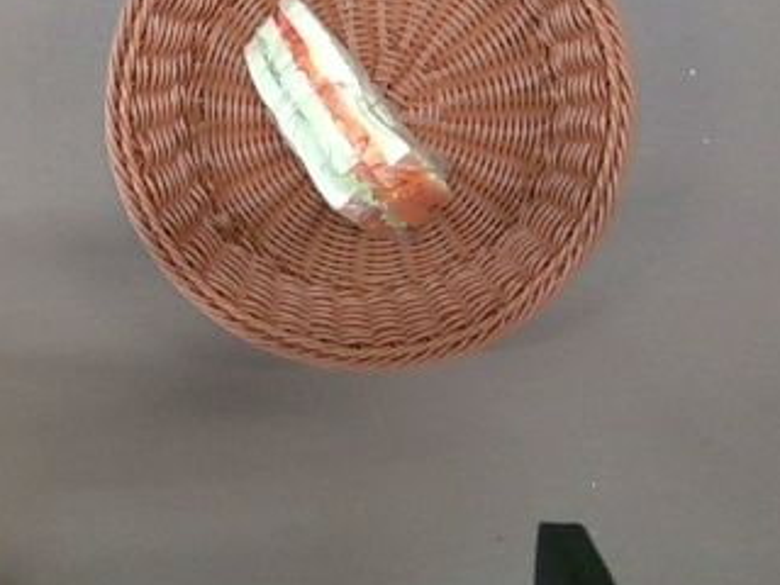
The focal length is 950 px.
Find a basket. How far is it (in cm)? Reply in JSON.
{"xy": [525, 249], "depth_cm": 56.2}
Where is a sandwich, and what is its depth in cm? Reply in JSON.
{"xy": [344, 113], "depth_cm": 47.6}
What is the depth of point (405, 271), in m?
0.586
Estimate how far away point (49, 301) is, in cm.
61.5
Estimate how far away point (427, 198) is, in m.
0.493
